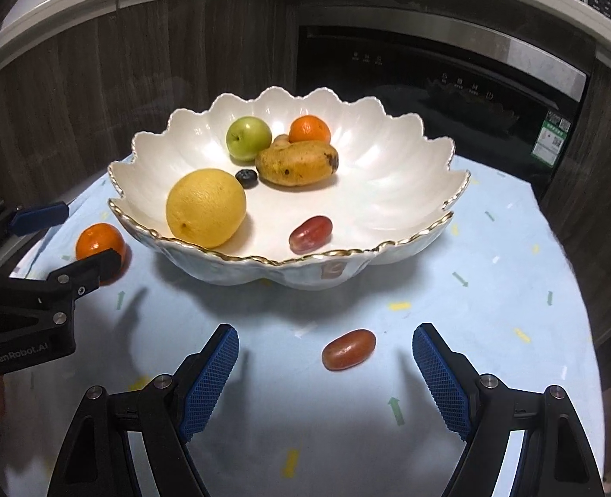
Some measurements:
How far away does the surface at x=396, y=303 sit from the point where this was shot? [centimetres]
16 centimetres
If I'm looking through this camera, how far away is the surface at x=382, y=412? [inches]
4 inches
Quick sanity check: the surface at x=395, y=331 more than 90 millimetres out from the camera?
Yes
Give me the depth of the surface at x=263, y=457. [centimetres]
10 centimetres
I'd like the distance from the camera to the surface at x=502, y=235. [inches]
8 inches
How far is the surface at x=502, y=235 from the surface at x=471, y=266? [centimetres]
7 centimetres
